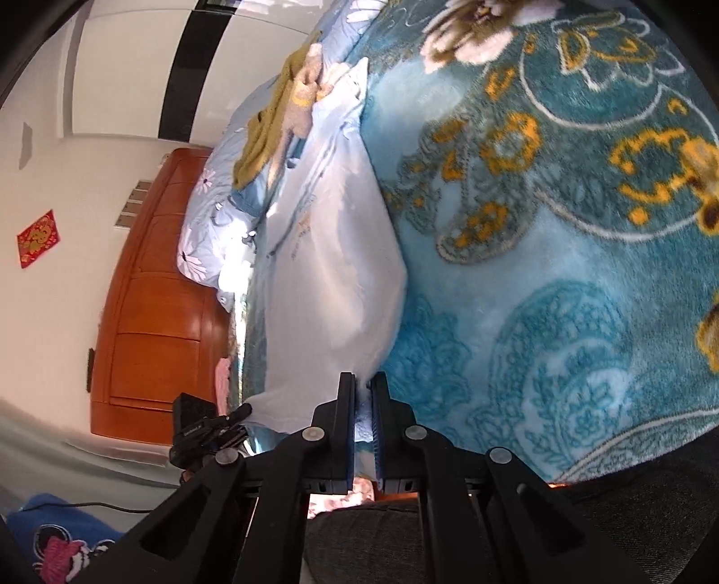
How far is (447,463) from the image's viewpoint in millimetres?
62

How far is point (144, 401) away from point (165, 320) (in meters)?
0.340

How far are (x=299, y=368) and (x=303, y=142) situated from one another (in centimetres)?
48.4

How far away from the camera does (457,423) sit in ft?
0.404

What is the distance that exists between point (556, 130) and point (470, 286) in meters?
0.092

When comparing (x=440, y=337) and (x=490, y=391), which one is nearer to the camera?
(x=490, y=391)

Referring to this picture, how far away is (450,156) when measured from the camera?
0.141m

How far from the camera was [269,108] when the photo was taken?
517 millimetres

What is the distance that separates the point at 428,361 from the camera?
0.146 metres

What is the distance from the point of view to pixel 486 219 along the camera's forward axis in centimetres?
12.0

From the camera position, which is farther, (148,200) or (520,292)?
(148,200)

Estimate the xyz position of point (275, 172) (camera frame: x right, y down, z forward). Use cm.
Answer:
(-19.9, -32.4, 57.8)

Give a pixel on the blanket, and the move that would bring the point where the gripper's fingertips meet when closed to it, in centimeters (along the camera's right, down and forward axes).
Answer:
(562,251), offset (7.9, -5.9, -4.4)

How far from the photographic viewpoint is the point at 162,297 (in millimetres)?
933

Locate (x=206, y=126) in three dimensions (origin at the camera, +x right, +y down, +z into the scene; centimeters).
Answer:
(-111.1, -132.9, 145.2)

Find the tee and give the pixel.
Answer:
(323,288)

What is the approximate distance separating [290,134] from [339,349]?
1.666 ft

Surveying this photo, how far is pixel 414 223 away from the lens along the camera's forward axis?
166mm

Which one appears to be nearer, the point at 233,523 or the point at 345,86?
the point at 233,523
